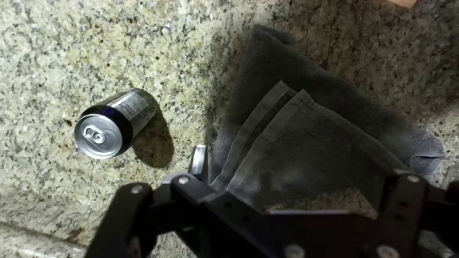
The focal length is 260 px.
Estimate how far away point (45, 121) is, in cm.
42.5
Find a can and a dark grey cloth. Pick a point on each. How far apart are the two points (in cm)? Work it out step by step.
Can: at (110, 123), depth ≈ 29.2 cm
Dark grey cloth: at (273, 63), depth ≈ 35.8 cm
Offset in the image plane ≈ 20.8 cm
Depth offset = 35.8 − 29.2 = 6.6 cm
Straight-line distance = √(offset in the image plane² + depth offset²) = √(20.8² + 6.6²) = 21.8 cm
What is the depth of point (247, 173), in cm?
41.7
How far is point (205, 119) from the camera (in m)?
0.413
